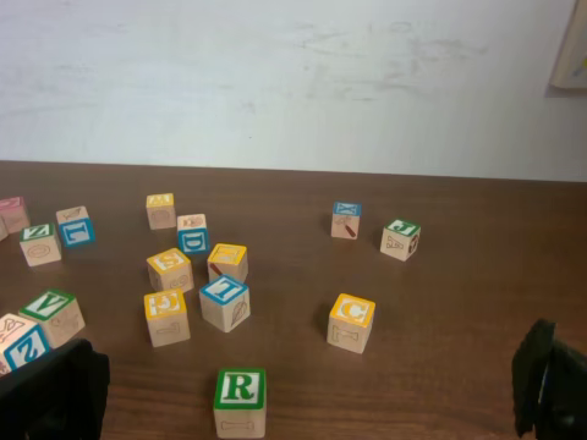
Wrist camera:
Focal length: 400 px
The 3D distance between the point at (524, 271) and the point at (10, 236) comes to 56.5 centimeters.
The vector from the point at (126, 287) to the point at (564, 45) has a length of 61.3 centimeters.
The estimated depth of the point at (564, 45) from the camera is 52.2 centimeters.
